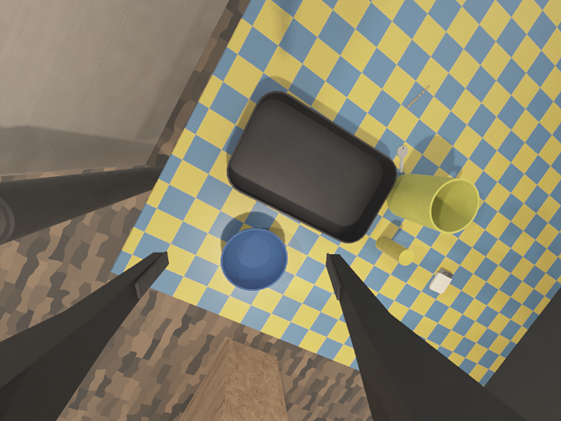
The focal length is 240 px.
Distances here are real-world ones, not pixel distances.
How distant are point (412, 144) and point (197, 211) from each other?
0.395m

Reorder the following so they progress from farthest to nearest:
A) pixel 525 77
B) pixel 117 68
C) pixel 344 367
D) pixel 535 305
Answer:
pixel 344 367
pixel 117 68
pixel 535 305
pixel 525 77

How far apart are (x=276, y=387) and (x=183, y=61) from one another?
1731 millimetres

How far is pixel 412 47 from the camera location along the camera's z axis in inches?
15.31

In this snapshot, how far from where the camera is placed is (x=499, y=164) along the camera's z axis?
1.522 feet

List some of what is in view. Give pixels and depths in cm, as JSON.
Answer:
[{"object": "plug", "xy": [441, 281], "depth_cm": 49.3}, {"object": "key", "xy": [401, 155], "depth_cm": 42.3}, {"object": "tray", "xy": [310, 168], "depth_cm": 40.2}, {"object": "mug", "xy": [446, 205], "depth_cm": 40.4}, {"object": "cylinder", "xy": [395, 250], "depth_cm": 40.2}, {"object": "bowl", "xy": [254, 259], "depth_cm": 42.0}]

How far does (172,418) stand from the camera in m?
1.572

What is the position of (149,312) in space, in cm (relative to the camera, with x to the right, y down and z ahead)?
(-77.0, 59.7, 138.8)

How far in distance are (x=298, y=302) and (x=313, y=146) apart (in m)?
0.294

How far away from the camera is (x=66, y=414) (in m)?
1.444

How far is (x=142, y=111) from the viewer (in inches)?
35.19

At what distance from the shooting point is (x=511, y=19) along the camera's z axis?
40.5 centimetres

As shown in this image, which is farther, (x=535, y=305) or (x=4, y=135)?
(x=535, y=305)

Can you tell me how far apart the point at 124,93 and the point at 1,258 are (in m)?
1.209

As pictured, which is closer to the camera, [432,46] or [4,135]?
[432,46]

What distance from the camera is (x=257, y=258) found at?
421 mm

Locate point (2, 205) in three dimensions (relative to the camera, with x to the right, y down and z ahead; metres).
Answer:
(-0.383, -0.007, 0.326)

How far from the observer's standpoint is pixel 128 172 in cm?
72.0
